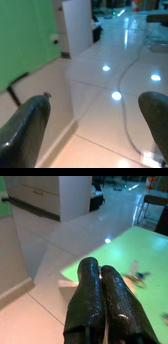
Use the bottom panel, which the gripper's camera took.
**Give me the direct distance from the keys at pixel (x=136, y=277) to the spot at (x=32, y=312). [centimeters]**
74.0 centimeters

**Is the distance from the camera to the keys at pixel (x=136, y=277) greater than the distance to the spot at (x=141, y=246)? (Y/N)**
N

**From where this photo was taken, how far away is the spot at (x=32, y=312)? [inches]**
34.7 inches

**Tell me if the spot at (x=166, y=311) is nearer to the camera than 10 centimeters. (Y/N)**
N

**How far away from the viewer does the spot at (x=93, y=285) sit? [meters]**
0.069 meters

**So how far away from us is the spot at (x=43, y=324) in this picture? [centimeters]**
83.5 centimeters

